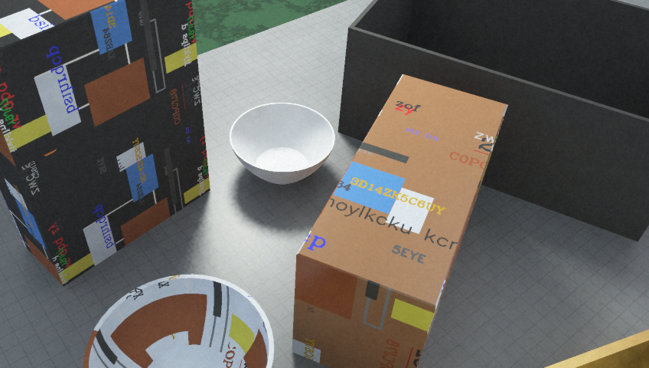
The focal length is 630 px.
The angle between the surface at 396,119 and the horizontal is 0 deg.
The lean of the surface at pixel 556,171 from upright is 0 deg.
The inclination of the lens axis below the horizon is 45 deg.
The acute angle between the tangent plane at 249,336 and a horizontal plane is 66 deg.
